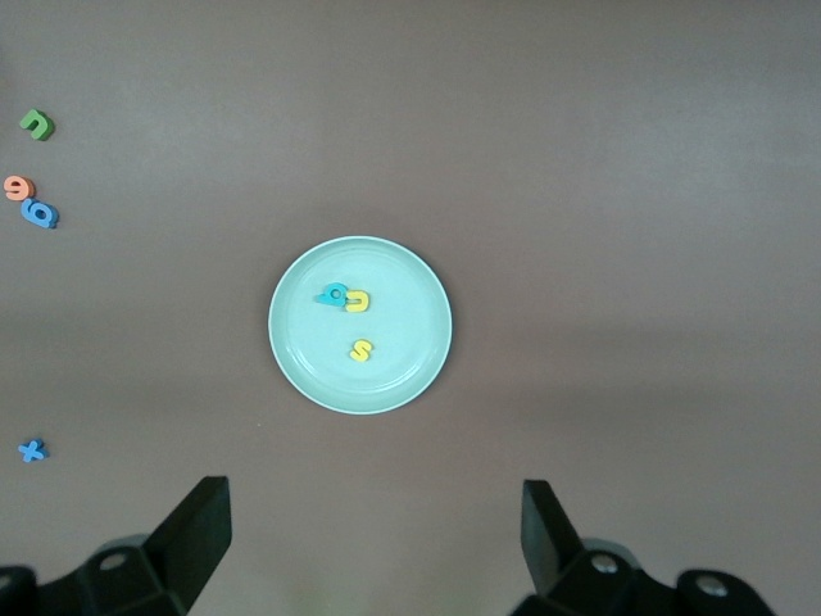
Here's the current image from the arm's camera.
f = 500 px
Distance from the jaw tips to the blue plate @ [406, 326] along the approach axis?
Roughly 39.7 cm.
